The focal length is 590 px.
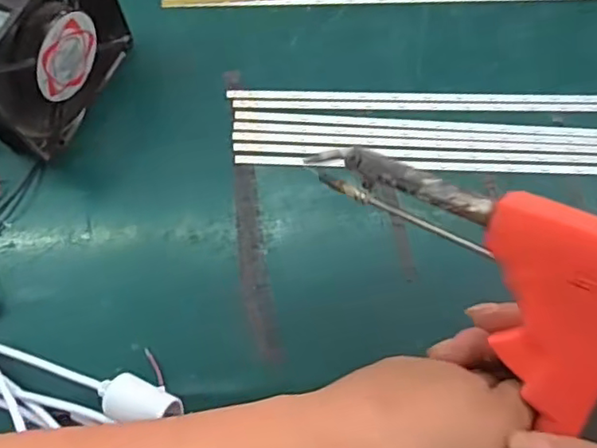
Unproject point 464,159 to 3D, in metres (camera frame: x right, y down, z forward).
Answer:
(0.125, -0.049, 0.448)

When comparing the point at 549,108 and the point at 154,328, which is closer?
the point at 154,328

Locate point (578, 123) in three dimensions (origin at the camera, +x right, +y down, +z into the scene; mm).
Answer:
(215, -77, 458)

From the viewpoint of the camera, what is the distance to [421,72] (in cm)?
46.7

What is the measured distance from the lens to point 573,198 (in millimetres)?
427

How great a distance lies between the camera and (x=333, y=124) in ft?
1.47

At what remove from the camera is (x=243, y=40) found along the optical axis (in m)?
0.47

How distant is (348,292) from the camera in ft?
1.38

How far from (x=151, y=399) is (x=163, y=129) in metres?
0.20

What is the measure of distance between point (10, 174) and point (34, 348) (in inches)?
5.16

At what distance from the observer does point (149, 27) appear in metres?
0.47

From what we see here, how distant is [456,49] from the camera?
476mm

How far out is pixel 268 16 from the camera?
477 millimetres

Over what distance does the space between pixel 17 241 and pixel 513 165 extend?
363 millimetres

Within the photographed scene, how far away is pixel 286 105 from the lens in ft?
1.47

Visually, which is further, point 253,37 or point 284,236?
point 253,37

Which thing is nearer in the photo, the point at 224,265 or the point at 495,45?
the point at 224,265

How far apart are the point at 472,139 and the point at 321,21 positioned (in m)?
0.15

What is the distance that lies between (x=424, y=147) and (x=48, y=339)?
297 mm

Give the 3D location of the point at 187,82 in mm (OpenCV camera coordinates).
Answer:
(-85, -109, 456)

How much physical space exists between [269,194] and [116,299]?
128mm
